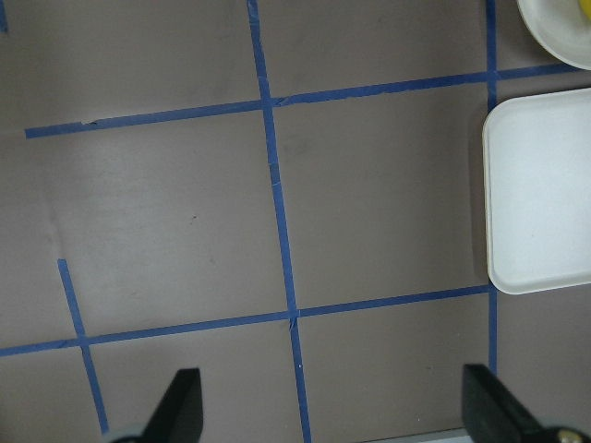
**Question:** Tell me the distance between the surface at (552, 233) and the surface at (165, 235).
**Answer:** Approximately 17.3 inches

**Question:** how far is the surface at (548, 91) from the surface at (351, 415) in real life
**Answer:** Approximately 17.3 inches

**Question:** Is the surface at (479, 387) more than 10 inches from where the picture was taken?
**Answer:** No

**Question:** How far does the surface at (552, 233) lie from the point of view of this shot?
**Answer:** Approximately 19.4 inches

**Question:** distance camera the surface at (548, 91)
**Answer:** Approximately 18.0 inches

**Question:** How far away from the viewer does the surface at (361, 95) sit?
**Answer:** Approximately 17.6 inches

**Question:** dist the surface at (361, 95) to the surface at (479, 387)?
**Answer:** Approximately 14.4 inches

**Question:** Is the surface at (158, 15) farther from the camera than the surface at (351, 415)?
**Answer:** No

